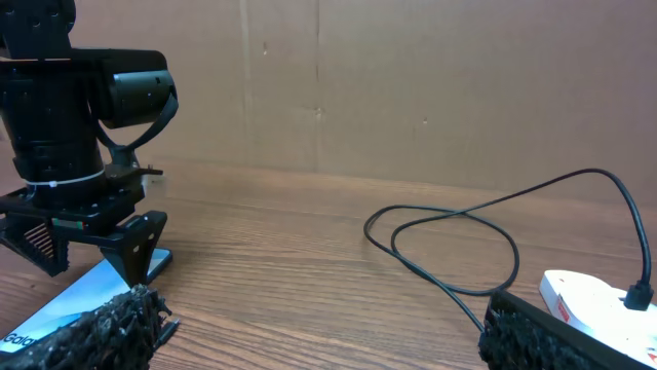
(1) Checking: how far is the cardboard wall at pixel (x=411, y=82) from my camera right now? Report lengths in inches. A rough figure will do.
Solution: roughly 22 inches
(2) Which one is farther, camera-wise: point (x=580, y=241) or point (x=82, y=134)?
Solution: point (x=580, y=241)
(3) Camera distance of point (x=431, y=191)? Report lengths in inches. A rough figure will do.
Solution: roughly 23 inches
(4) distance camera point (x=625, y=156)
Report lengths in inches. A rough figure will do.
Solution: roughly 21 inches
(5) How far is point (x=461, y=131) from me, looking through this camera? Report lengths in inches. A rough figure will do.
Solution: roughly 22 inches
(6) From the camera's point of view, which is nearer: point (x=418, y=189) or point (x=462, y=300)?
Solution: point (x=462, y=300)
